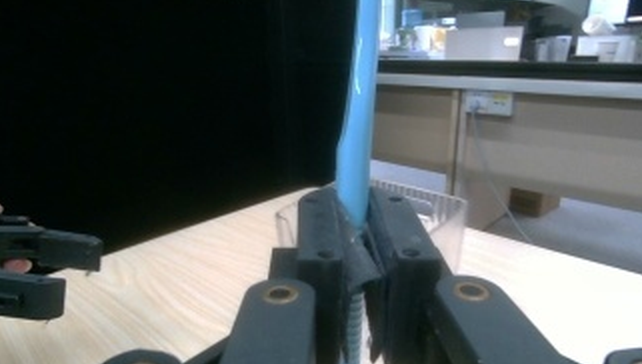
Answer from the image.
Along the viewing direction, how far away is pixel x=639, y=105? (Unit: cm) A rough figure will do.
Its depth is about 139 cm.

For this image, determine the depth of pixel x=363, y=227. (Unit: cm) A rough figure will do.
10 cm.

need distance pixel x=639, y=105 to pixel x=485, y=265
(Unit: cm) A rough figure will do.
About 129 cm.

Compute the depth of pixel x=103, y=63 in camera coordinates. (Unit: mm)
About 1069 mm.

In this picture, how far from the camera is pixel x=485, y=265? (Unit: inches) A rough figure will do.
Somewhere near 18 in.

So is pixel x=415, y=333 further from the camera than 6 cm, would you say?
Yep.

